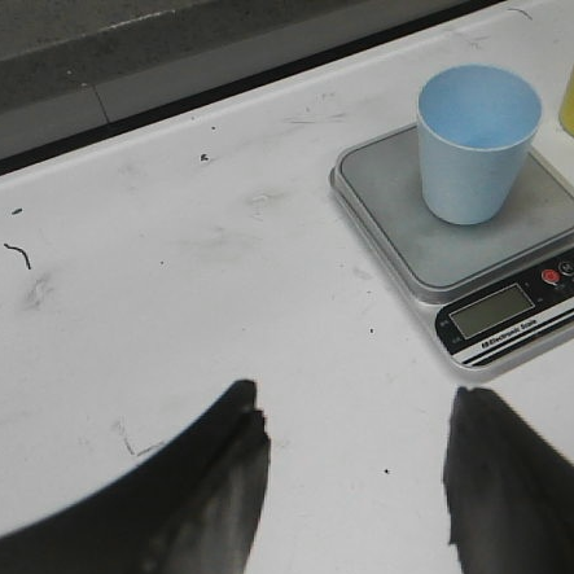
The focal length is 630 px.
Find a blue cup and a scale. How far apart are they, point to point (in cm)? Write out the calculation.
Blue cup: at (480, 113), depth ≈ 42.3 cm
Scale: at (503, 288), depth ≈ 42.5 cm
Difference in the image plane ≈ 11.7 cm
Depth difference = 42.5 - 42.3 = 0.2 cm
Straight-line distance = √(difference in the image plane² + depth difference²) = √(11.7² + 0.2²) = 11.7 cm
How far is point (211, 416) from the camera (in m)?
0.104
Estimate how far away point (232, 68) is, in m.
0.562
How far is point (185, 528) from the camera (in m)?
0.075
